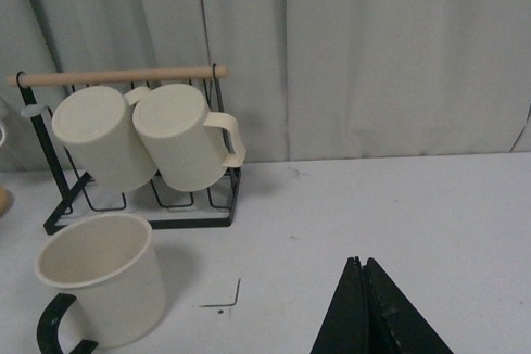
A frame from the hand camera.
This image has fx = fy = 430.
Operator: the cup at (x=99, y=264) how wide
A. 87 millimetres
B. 19 millimetres
C. 41 millimetres
Robot: A
